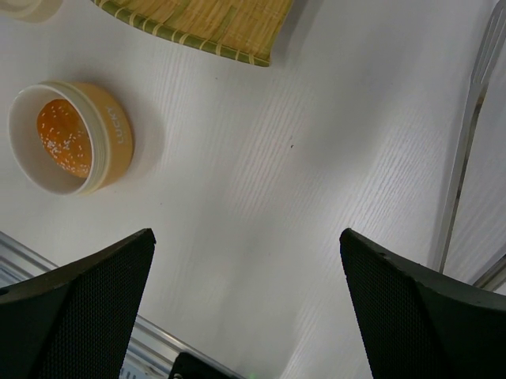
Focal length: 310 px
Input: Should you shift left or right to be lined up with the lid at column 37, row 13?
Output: Left
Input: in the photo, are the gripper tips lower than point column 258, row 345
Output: No
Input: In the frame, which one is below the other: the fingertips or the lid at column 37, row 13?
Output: The fingertips
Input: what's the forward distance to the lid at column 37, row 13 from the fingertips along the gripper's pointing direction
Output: 25.9 cm
